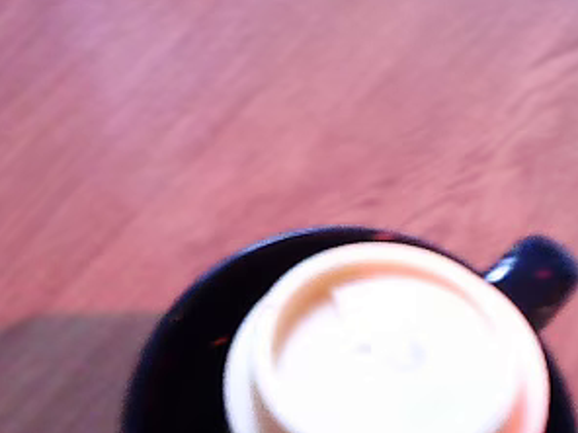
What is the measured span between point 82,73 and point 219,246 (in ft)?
0.256

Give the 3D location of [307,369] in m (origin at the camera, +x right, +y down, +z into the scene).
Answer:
(0.002, 0.016, 0.089)

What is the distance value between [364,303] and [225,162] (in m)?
0.196

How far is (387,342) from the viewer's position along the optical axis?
0.091 m

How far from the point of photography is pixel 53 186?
0.912ft

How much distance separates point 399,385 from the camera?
8.8 centimetres

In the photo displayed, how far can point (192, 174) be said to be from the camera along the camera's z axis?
11.20 inches

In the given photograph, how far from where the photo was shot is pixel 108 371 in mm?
252

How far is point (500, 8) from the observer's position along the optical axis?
331 millimetres

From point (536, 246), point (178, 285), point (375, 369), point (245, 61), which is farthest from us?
point (245, 61)

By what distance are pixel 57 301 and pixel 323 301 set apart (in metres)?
0.180

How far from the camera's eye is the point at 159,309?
0.860 ft

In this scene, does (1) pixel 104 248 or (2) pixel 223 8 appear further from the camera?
(2) pixel 223 8

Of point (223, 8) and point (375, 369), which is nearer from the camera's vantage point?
point (375, 369)

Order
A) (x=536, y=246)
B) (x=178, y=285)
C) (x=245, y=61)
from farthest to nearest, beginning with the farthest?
(x=245, y=61) > (x=178, y=285) > (x=536, y=246)

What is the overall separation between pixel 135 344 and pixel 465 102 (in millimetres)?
141

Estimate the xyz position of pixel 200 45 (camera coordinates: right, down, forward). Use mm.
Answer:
(-30, -59, 309)

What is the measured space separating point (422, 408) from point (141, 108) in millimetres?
224

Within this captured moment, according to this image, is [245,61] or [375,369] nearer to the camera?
[375,369]

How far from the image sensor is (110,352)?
25.5 centimetres

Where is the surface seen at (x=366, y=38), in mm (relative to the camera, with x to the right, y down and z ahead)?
(28, -64, 318)

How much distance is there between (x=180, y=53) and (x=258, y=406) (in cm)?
23.2

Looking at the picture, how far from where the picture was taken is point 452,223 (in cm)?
28.5
